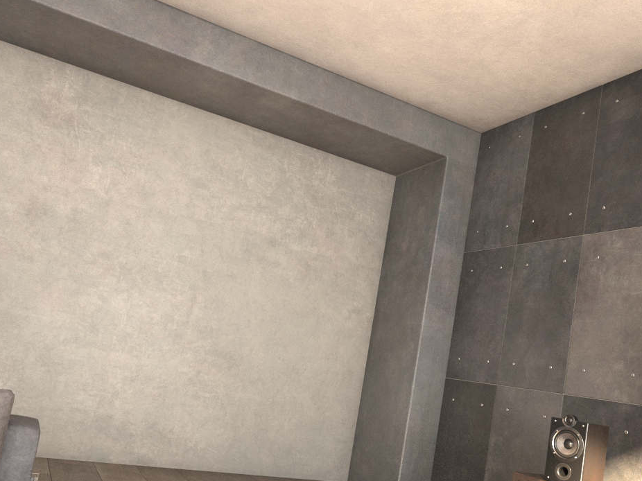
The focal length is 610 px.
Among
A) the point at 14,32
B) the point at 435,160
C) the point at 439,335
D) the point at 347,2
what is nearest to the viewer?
the point at 347,2

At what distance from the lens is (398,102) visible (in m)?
4.84

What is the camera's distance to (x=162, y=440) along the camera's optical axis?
446 centimetres

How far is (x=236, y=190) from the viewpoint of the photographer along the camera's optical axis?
4955mm

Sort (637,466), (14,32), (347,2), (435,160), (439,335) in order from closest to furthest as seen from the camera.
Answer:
(637,466) < (347,2) < (14,32) < (439,335) < (435,160)

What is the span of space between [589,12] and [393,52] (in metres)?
1.22

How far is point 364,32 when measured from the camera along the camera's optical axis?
403 cm

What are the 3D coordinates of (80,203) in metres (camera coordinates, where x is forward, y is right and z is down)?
(4.42, -1.72, -0.26)

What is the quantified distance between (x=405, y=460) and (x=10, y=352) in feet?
9.63

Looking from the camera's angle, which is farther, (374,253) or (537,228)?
(374,253)

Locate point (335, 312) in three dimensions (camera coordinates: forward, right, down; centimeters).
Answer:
(522, 12, 62)

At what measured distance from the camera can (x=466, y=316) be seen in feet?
15.5

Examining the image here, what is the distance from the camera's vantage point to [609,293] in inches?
143

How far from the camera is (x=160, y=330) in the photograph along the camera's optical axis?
179 inches

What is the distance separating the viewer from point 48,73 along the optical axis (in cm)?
444

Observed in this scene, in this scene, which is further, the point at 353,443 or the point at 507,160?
the point at 353,443

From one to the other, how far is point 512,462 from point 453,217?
6.41 ft

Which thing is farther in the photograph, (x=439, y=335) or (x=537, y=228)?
(x=439, y=335)

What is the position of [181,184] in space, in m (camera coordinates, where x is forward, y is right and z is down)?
(4.77, -1.07, -0.43)

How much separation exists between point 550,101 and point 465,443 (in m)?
2.53

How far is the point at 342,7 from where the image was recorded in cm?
381

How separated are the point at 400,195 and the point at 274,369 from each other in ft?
6.23

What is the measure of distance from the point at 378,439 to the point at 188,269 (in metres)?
2.03
